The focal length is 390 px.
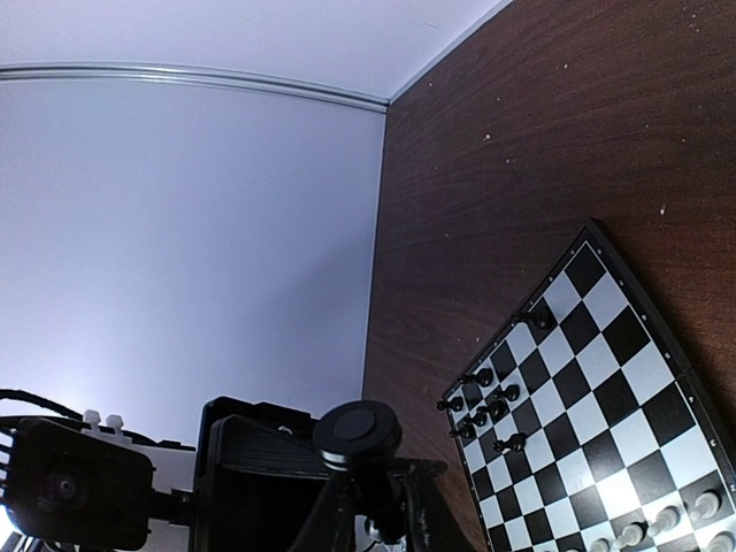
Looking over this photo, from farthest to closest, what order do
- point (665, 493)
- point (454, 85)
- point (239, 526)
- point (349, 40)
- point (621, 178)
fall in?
point (349, 40), point (454, 85), point (621, 178), point (665, 493), point (239, 526)

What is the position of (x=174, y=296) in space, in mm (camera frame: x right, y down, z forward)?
(-381, 45, 680)

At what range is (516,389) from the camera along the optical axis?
1.084 feet

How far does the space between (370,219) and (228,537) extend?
73.3 cm

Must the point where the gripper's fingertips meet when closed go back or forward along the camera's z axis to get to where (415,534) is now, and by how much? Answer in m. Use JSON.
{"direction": "back", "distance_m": 0.027}

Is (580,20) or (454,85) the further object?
(454,85)

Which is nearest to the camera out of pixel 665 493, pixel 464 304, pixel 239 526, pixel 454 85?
pixel 239 526

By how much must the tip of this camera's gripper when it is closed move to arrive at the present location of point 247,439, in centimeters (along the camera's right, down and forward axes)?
(-4.6, 0.4, 3.1)

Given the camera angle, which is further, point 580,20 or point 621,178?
point 580,20

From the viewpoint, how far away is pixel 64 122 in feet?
1.94

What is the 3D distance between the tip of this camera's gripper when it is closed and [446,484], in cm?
42.2

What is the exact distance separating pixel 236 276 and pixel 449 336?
437 mm

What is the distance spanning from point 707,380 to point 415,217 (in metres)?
0.48

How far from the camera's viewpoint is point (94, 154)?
0.62 metres

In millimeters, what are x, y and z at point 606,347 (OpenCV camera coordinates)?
(168, 54, 245)

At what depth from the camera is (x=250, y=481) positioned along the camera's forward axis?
12.9 centimetres

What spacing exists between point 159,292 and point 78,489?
0.67 metres

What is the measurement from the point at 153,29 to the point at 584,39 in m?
0.67

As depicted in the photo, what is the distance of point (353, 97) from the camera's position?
2.577ft

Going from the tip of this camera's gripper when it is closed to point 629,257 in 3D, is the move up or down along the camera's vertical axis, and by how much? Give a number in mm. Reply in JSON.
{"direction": "up", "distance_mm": 66}

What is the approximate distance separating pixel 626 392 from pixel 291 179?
0.69 meters

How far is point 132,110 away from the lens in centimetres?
64.6

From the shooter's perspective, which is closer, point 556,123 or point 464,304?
point 556,123

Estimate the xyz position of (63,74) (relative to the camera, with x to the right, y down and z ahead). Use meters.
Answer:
(-0.658, -0.421, 0.570)

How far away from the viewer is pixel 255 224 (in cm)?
73.4

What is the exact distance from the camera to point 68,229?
0.60 metres

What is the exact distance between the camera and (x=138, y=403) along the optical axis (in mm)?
649
